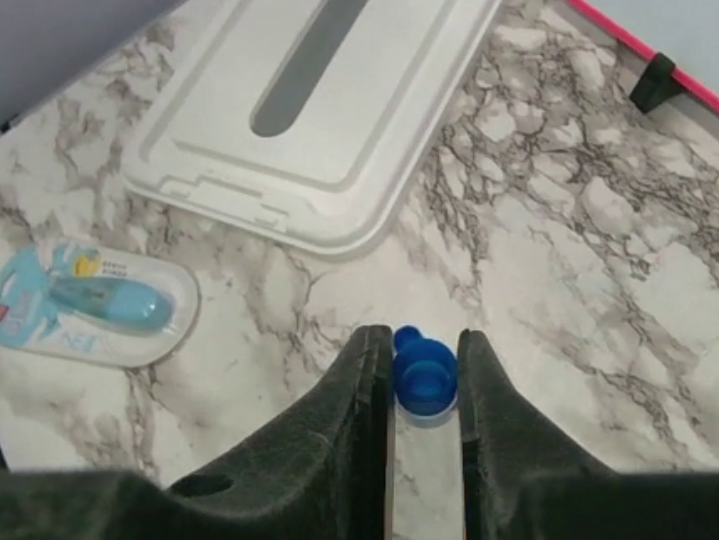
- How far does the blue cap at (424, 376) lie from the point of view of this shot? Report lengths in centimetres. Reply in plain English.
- The camera is separated from the blue cap at (424, 376) by 13.8 cm.
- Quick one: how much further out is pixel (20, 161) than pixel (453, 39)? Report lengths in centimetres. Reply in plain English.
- Seen from the camera, pixel (20, 161) lies further off than pixel (453, 39) by about 12.0 cm.
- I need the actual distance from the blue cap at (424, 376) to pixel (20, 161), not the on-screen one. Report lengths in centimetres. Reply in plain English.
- Straight-line distance, the blue cap at (424, 376) to pixel (20, 161): 53.2 cm.
